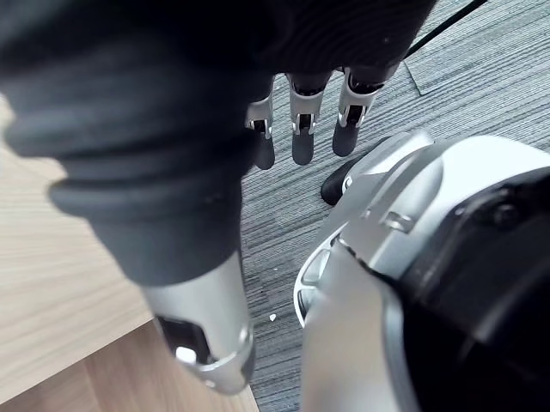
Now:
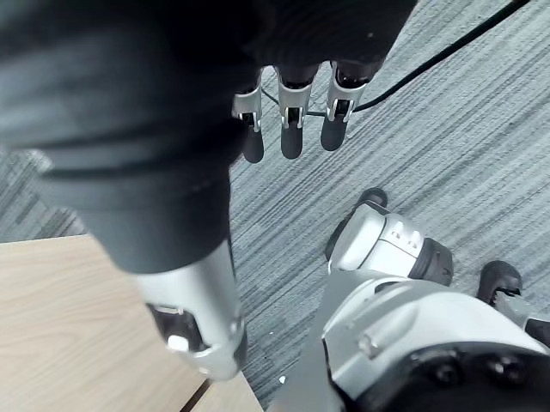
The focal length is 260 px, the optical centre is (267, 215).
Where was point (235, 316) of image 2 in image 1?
on the gripper
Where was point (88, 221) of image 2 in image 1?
on the gripper
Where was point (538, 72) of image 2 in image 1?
out of view
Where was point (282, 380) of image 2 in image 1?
[272, 318]
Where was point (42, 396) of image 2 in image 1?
[47, 225]
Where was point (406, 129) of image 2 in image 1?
[480, 101]
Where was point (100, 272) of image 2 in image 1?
hidden
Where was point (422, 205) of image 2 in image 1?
hidden
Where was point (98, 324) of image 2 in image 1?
hidden
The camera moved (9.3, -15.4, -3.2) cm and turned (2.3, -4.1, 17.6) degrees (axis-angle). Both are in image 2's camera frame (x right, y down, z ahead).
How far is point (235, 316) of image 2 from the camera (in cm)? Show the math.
In image 1: it moves with the camera, so can't triangulate
Depth by eye ≈ 7.8 cm
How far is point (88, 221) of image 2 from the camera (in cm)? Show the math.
In image 1: it moves with the camera, so can't triangulate
Depth by eye ≈ 5.6 cm
